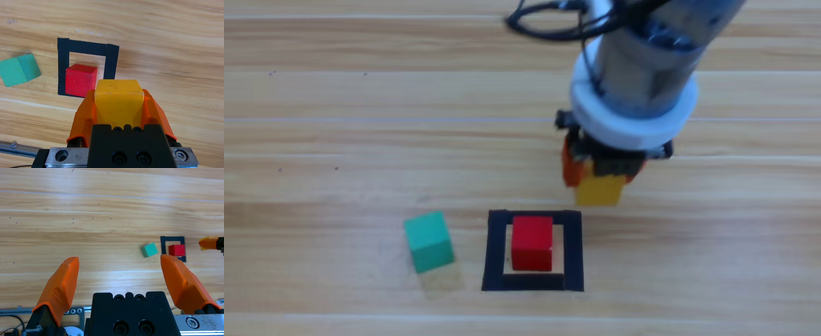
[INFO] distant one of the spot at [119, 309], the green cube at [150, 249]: green cube at [150, 249]
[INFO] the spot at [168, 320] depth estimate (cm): 6.5
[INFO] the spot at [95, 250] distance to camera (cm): 48.9
